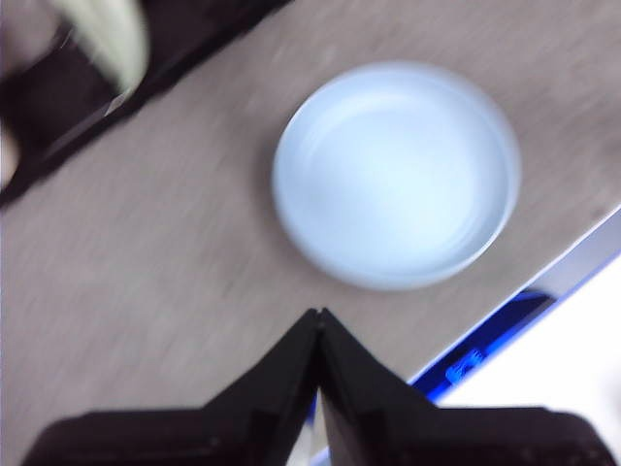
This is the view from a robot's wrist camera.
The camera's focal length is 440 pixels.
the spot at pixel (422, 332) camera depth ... 35.6 cm.
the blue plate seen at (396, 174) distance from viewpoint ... 38.7 cm.
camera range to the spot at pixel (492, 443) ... 5.2 cm.
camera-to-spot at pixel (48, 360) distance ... 38.4 cm.
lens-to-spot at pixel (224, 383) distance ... 36.4 cm.
